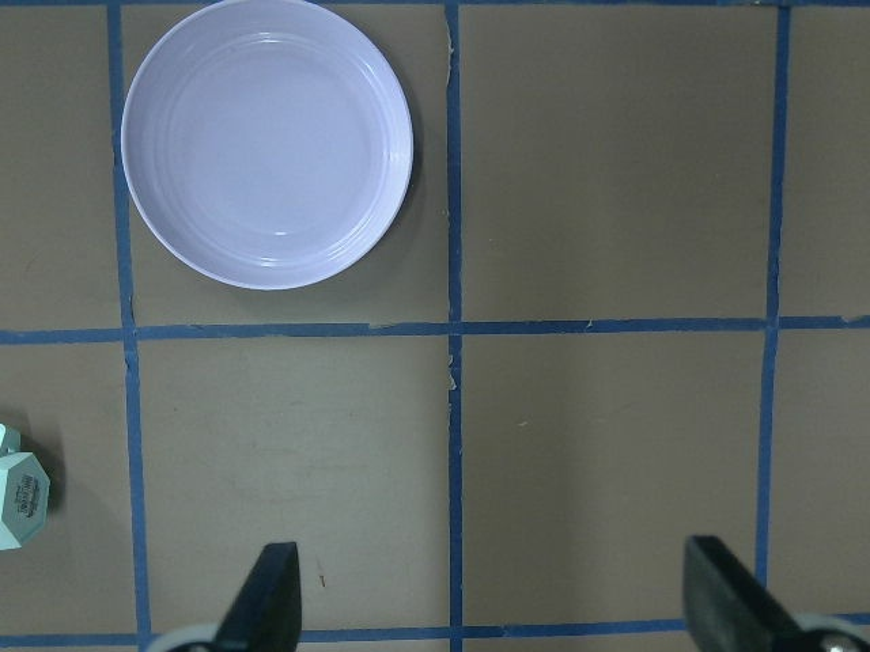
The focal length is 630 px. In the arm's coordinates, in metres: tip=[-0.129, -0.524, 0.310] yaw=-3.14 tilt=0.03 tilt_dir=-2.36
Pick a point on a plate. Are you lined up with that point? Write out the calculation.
Plate: at (267, 141)
Where the gripper would land: (445, 368)
Offset right in the image ≈ -0.130 m
Offset up in the image ≈ 0.169 m
Image right, in the arm's axes = (cos(yaw), sin(yaw)) = (cos(-3.14), sin(-3.14)) = (-1.000, -0.002)
Image up, in the arm's axes = (-sin(yaw), cos(yaw)) = (0.002, -1.000)
Move = offset right · image right + offset up · image up = -0.130 · (-1.000, -0.002) + 0.169 · (0.002, -1.000) = (0.130, -0.169) m
New position = tip + move = (-0.129, -0.524) + (0.130, -0.169) = (0.001, -0.693) m
Length of the move = √(0.130² + (-0.169)²) = 0.213 m
Lined up (within 0.02 m)? 0.213 ≥ 0.02, so no
